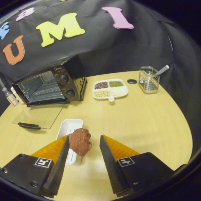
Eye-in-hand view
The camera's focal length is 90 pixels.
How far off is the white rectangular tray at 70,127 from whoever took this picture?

0.264 m.

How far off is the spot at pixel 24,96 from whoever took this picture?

0.359 m.

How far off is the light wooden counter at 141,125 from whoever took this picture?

0.259 m.

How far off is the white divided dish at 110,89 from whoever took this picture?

0.412 m.

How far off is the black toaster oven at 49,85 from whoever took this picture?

0.495 m.

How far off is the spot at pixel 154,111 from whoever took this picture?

0.292 m.

